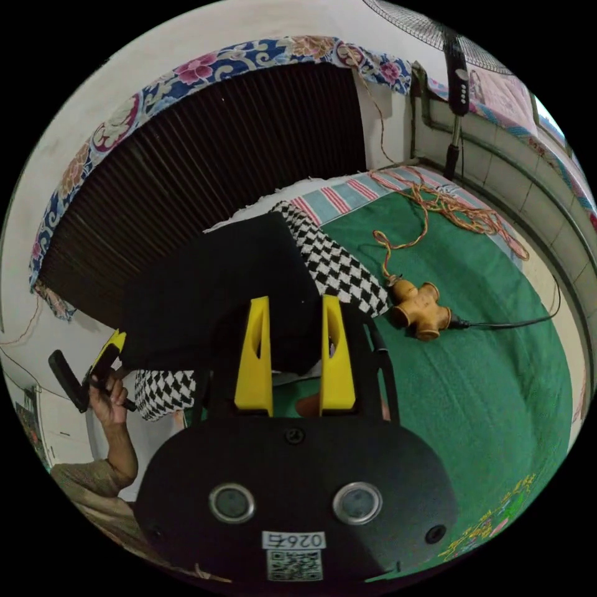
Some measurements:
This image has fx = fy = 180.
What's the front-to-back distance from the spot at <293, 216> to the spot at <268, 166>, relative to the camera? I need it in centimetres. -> 11.6
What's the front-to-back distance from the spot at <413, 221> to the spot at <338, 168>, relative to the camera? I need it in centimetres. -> 17.9
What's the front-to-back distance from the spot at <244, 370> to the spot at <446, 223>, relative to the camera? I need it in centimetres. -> 23.0
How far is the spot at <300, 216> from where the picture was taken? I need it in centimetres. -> 30.2
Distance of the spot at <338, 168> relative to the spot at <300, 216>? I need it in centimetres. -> 40.4
